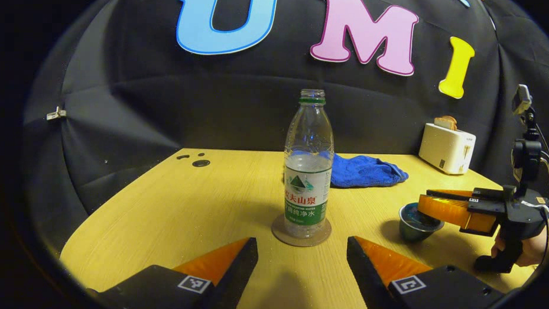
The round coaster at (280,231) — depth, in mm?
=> ~270 mm
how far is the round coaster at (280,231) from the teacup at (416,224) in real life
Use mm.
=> ~209 mm
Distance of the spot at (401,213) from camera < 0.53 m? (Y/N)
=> Y
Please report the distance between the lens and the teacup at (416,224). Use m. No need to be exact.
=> ~0.21 m
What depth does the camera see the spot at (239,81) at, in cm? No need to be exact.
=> ~49 cm
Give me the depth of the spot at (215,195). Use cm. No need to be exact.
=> ~37 cm
